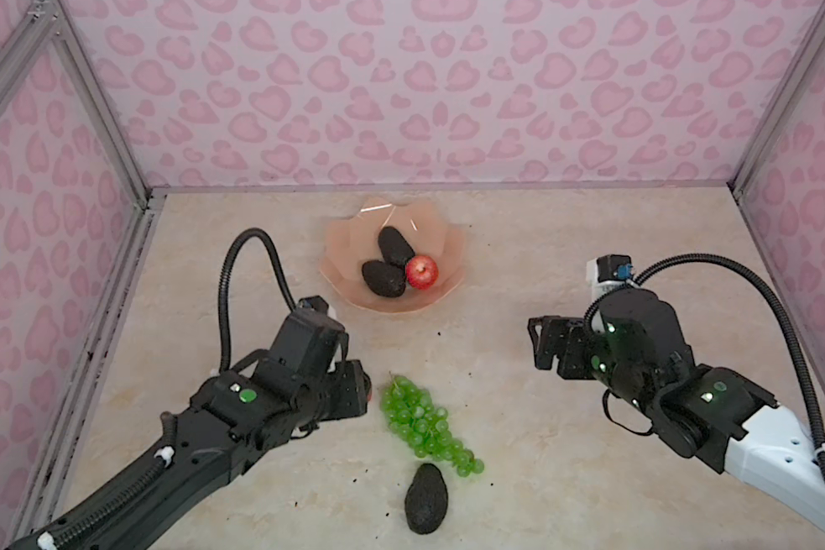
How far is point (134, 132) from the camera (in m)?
1.167
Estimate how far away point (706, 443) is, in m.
0.561
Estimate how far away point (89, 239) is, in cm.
110.3
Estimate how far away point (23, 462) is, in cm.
92.8
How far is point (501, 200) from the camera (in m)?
1.217
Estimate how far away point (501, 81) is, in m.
1.085
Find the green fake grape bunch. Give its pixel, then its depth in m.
(406, 406), 0.907 m
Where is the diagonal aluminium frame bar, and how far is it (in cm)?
(35, 23), 90.8 cm
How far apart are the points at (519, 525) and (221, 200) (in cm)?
79.0
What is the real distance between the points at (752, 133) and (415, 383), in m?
0.791
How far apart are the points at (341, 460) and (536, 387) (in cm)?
31.3
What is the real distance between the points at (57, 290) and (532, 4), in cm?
88.1
